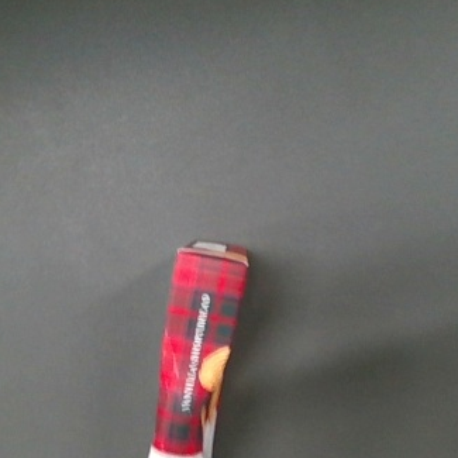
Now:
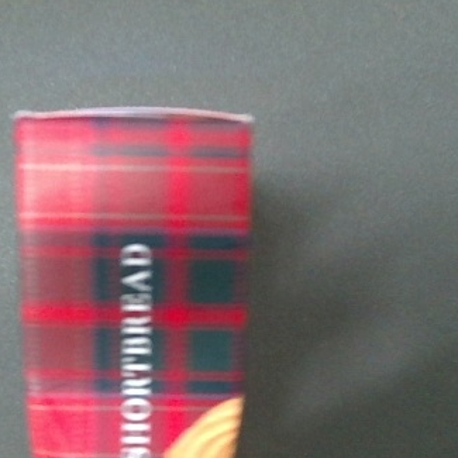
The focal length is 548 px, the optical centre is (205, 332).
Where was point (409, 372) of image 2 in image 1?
[313, 355]
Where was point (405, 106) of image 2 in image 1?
[330, 232]
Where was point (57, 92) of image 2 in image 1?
[170, 197]
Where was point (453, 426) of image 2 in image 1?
[330, 383]
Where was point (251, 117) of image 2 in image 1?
[259, 224]
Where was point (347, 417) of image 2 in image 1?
[281, 371]
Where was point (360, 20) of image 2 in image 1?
[315, 190]
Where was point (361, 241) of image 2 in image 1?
[300, 290]
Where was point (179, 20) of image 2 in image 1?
[233, 175]
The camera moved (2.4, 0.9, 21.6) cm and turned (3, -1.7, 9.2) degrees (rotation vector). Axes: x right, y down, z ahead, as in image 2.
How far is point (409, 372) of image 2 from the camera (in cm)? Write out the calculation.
Same point in image 1: (313, 355)
Lens distortion: small
Corrected for the turn = (313, 355) rotated by (-3, 1.7, -9.2) degrees = (335, 365)
Disparity in x = 335 - 409 = -74 px
Pixels from centre = 335 - 205 = 130 px
Depth = (focal length * move right - pixels from centre * move ahead) / disparity = (548 * 2.4 - 130 * 21.6) / (-74) = (1315.2 - 2808) / (-74) = -1492.8 / (-74) = 20.2 cm
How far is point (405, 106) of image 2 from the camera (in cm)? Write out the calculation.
Same point in image 1: (330, 232)
Lens distortion: small
Corrected for the turn = (330, 232) rotated by (-3, 1.7, -9.2) degrees = (331, 241)
Disparity in y = 241 - 106 = 135 px
Pixels from centre = 241 - 332 = -91 px
Depth = (focal length * move down - pixels from centre * move ahead) / disparity = (548 * 0.9 - (-91) * 21.6) / 135 = (493.2 - (-1965.6)) / 135 = 2458.8 / 135 = 18.2 cm
